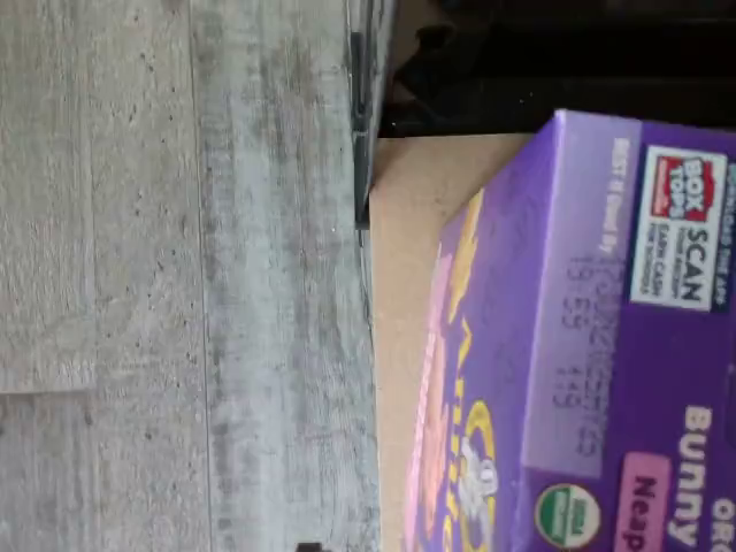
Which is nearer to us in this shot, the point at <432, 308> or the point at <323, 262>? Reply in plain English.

the point at <432, 308>

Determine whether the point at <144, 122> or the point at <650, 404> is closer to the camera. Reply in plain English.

The point at <650, 404> is in front.

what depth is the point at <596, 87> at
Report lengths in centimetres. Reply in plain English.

The camera is 26.5 cm from the point at <596, 87>.

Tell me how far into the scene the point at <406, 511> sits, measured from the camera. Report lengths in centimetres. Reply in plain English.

The point at <406, 511> sits about 27.3 cm away.

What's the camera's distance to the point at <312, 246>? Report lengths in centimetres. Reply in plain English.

38.2 cm, roughly.

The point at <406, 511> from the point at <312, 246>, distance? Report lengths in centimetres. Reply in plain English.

Roughly 16.2 cm.

